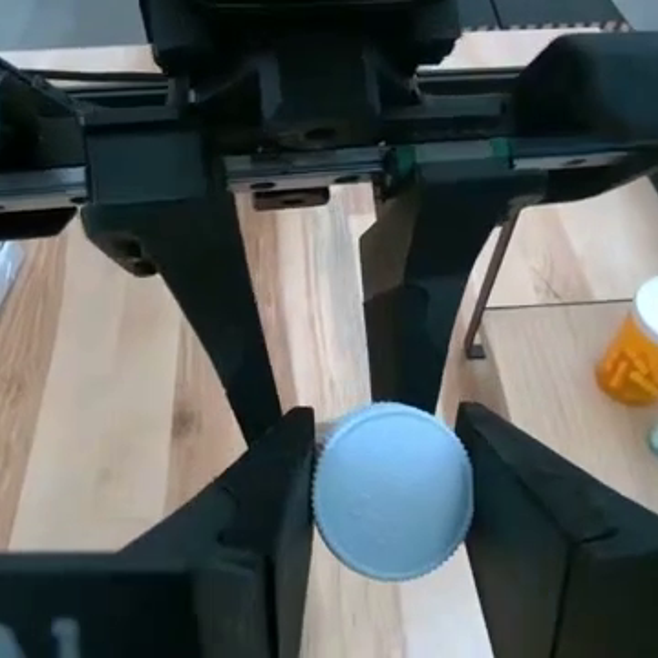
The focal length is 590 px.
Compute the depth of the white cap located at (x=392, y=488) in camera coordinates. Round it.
4in.

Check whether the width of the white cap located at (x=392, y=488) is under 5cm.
Yep.

